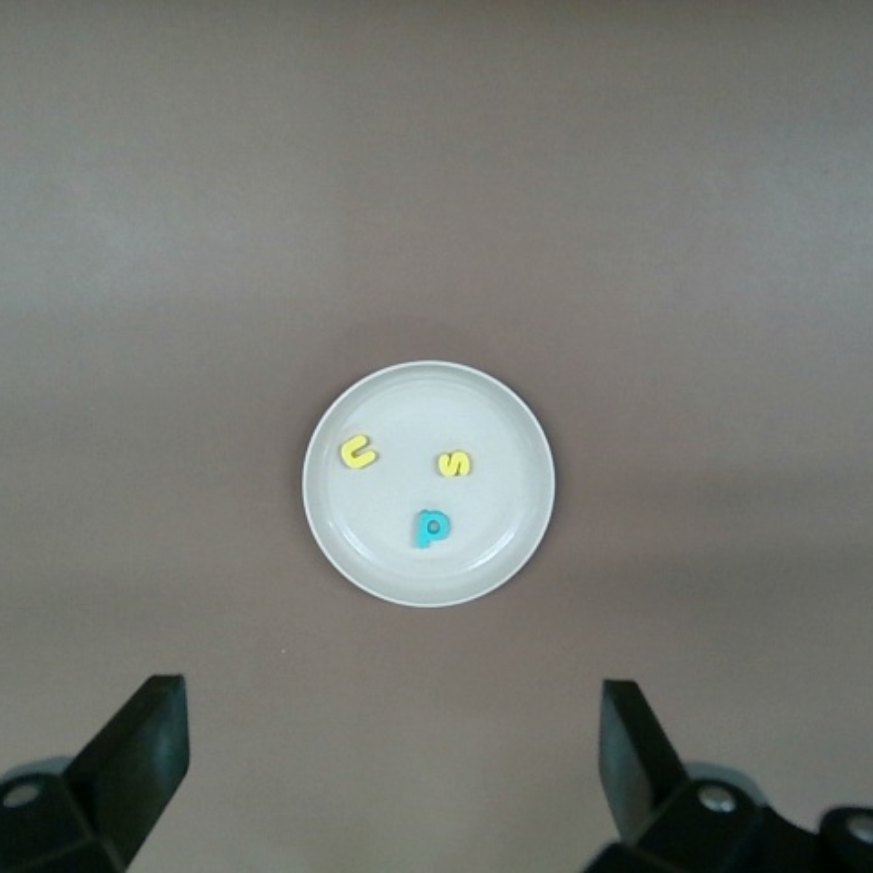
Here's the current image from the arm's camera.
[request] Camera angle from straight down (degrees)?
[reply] 8°
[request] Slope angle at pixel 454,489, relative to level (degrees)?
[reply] 1°
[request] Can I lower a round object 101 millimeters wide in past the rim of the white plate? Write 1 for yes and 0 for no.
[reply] 1
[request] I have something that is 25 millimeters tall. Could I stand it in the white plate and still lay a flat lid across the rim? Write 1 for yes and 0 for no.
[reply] 0
